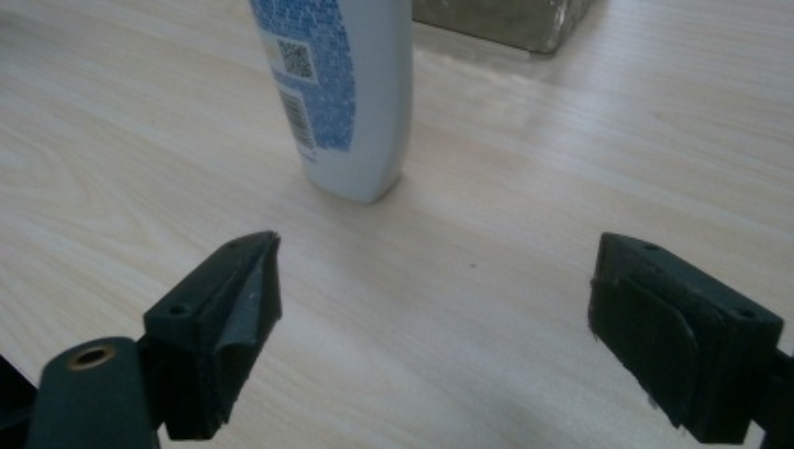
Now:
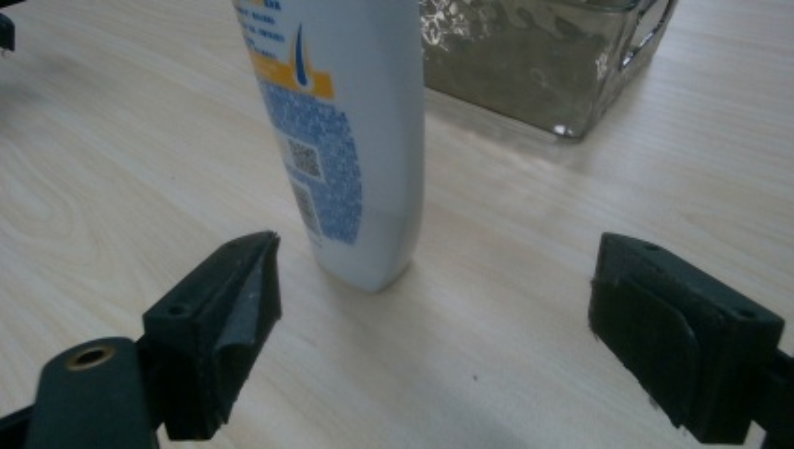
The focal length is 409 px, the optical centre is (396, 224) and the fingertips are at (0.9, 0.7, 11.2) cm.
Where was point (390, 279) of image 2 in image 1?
[383, 191]
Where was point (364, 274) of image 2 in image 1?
[358, 188]
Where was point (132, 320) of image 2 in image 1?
[135, 253]
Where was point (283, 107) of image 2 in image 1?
[272, 2]
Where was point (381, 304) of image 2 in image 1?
[376, 212]
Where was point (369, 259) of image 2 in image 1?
[362, 175]
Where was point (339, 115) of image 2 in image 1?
[330, 1]
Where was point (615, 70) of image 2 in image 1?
out of view
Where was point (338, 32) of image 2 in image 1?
out of view
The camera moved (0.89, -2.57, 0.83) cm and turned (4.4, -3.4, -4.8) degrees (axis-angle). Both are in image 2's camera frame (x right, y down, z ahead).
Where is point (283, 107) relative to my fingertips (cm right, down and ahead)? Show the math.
Same point in image 1: (272, 2)
Lens distortion: small
Without the rotation = (272, 2) rotated by (-4.4, 3.4, 4.8) degrees = (319, 36)
Disparity in y = 36 - 107 = -71 px
Pixels from centre = 36 - 224 = -188 px
Depth = (focal length * move down - pixels from centre * move ahead) / disparity = (409 * (-2.57) - (-188) * 0.83) / (-71) = (-1051.13 - (-156.04)) / (-71) = -895.09 / (-71) = 12.6 cm
Right of the camera = (x - centre x) * depth / focal length = (283 - 396) * 12.6 / 409 = -3.5 cm
Down from the camera = (y - centre y) * depth / focal length = (107 - 224) * 12.6 / 409 = -3.6 cm
From the fingertips = (right, down, depth) - fingertips = (-3.5, -3.6, 12.6) - (0.9, 0.7, 11.2) = (-4.4, -4.3, 1.4) cm
Between the fingers? no
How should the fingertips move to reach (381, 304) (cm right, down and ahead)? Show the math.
Same point in image 1: (376, 212)
Lens distortion: small
Without the rotation = (376, 212) rotated by (-4.4, 3.4, 4.8) degrees = (400, 243)
Disparity in y = 243 - 304 = -61 px
Pixels from centre = 243 - 224 = 19 px
Depth = (focal length * move down - pixels from centre * move ahead) / disparity = (409 * (-2.57) - 19 * 0.83) / (-61) = (-1051.13 - 15.77) / (-61) = -1066.9 / (-61) = 17.5 cm
Right of the camera = (x - centre x) * depth / focal length = (381 - 396) * 17.5 / 409 = -0.6 cm
Down from the camera = (y - centre y) * depth / focal length = (304 - 224) * 17.5 / 409 = 3.4 cm
From the fingertips = (right, down, depth) - fingertips = (-0.6, 3.4, 17.5) - (0.9, 0.7, 11.2) = (-1.5, 2.7, 6.3) cm
Between the fingers? no
